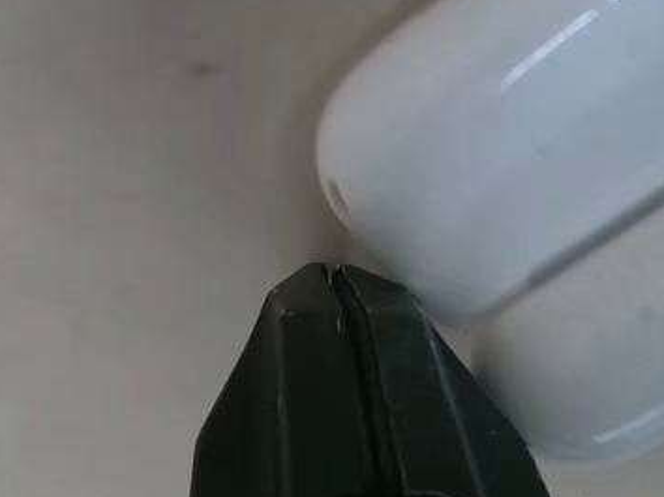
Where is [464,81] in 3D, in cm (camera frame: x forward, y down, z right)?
(7.8, -1.7, 1.4)

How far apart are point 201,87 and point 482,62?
0.107 ft

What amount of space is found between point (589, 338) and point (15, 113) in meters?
0.07

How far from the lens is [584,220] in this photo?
3.27 inches

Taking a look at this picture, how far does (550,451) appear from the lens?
87 millimetres

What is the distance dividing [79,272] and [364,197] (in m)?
0.04

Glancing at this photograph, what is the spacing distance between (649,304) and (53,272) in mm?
75

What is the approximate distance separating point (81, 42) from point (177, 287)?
0.115 feet

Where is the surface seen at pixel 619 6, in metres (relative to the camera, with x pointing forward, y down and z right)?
(0.075, -0.024, 0.028)

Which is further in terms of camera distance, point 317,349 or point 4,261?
point 4,261

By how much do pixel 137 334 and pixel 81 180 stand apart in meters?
0.03

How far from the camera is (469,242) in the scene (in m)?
0.08

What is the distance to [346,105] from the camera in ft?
0.27

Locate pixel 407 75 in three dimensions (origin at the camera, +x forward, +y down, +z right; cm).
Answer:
(7.9, -1.8, 0.8)

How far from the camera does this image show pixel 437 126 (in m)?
0.08

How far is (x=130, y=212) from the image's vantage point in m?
0.10

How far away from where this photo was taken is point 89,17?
0.08 meters

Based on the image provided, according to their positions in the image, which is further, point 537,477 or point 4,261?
point 4,261

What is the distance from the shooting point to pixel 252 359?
0.07m

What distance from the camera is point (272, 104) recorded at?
0.09m
